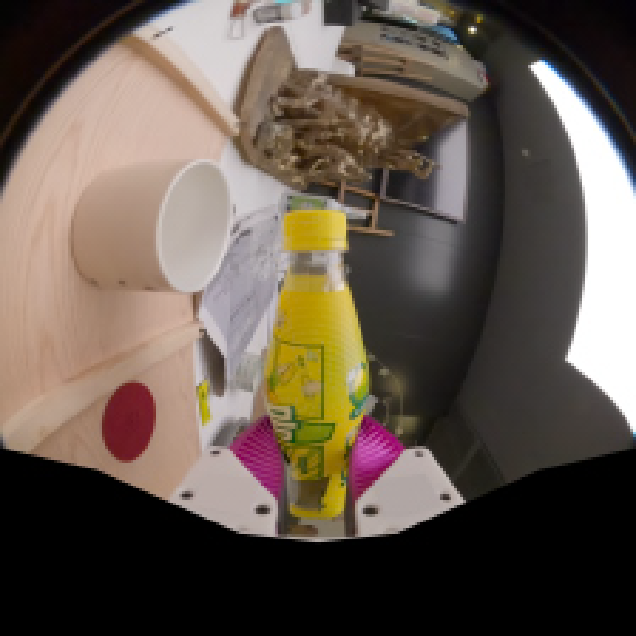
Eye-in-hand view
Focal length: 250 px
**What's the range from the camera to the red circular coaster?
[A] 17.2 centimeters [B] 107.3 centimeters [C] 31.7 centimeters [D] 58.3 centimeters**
A

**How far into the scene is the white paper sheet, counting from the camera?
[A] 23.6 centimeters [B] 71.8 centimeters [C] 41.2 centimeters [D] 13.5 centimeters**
C

